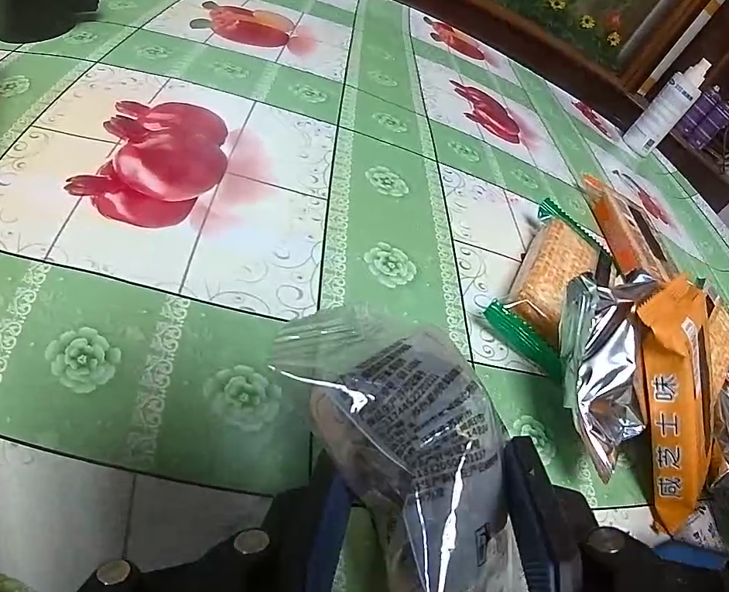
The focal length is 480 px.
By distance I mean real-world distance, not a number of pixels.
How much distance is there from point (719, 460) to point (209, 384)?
0.221 m

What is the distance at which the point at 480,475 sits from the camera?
0.096 metres

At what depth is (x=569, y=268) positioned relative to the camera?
0.702 feet

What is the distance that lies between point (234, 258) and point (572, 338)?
0.120m

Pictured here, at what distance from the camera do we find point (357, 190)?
0.715ft

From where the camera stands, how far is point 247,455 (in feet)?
0.399

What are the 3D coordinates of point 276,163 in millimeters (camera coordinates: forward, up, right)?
(209, 60, -41)

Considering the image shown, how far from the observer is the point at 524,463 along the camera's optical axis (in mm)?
99

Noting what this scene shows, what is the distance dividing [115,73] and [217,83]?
0.059m

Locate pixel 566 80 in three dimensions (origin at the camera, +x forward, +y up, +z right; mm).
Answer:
(1220, 652, 575)

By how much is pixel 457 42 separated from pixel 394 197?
37.6 cm

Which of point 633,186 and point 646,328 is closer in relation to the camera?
point 646,328

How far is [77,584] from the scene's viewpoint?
8.1 centimetres

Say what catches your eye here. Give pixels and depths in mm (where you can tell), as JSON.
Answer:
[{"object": "tablecloth", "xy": [162, 301], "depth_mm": 141}, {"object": "orange pack", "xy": [677, 417], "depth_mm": 145}, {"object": "clear-wrapped snack packet", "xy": [410, 417]}, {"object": "silver bag", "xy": [596, 371], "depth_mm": 144}]

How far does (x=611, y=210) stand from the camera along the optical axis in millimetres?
312

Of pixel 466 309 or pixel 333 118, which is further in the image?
pixel 333 118

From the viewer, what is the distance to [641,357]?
0.152 m

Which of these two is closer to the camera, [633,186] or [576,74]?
[633,186]
